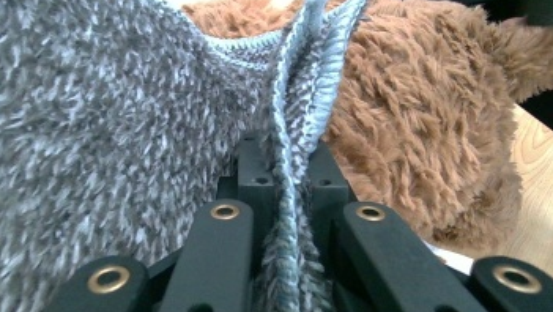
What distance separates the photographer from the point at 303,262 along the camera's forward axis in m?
0.081

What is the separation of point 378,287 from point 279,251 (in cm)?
2.8

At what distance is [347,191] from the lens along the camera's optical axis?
0.278 feet

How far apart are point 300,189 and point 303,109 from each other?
2.5cm

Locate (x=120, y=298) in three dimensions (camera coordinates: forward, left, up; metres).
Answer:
(0.054, 0.026, -0.024)

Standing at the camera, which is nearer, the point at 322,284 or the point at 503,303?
the point at 503,303

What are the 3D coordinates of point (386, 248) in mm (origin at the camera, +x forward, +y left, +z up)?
(65, -21, -17)

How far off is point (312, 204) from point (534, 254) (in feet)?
0.904

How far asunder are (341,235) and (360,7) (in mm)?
86

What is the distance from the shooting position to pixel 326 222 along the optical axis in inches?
3.35

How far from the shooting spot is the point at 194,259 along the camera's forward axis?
0.061 meters

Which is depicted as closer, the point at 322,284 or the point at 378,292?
the point at 378,292

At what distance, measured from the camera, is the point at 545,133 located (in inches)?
16.06

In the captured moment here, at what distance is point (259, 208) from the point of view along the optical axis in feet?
0.276

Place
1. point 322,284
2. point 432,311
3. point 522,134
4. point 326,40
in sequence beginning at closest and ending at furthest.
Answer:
point 432,311 → point 322,284 → point 326,40 → point 522,134

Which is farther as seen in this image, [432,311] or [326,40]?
[326,40]

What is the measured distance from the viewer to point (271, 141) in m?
0.094

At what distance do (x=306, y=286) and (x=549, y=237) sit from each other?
0.307 metres

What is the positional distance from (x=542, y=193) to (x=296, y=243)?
34.7 cm

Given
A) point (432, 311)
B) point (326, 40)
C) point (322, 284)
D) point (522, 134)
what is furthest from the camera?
point (522, 134)

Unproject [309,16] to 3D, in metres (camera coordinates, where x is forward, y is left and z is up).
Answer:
(0.113, -0.011, 0.045)

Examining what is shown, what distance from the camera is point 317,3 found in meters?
0.117

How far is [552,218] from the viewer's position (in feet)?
1.016
